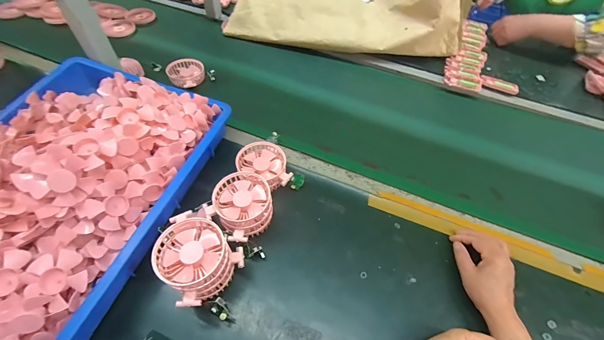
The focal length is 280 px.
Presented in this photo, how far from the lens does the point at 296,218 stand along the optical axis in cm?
50.4

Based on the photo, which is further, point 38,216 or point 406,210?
point 406,210

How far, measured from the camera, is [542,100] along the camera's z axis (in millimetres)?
737

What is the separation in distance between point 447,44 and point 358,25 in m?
0.26

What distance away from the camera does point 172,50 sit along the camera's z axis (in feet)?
2.60

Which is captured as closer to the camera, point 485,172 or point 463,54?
point 485,172

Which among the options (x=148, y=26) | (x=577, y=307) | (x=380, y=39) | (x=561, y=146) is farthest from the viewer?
(x=148, y=26)

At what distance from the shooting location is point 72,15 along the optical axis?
1.713ft

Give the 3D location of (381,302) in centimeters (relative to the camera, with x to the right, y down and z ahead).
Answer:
(12.2, 20.4, 43.0)

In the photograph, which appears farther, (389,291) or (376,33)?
(376,33)

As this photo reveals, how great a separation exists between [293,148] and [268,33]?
1.436 feet

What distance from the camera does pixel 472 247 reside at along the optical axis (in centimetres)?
44.4

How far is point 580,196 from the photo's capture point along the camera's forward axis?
58.0 centimetres

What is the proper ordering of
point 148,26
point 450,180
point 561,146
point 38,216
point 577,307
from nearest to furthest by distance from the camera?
point 38,216
point 577,307
point 450,180
point 561,146
point 148,26

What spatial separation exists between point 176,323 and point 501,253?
0.49 metres

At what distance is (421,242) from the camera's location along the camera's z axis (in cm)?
48.6

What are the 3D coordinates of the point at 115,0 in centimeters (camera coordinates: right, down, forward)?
(-61.8, -56.2, 92.8)

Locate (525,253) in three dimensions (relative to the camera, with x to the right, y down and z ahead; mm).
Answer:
(379, 141, 475)

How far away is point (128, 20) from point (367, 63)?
2.447 ft

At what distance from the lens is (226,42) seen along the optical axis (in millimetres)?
819

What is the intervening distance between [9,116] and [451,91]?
0.94 m

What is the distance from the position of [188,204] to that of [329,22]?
0.65 m

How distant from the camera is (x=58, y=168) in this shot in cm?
38.2
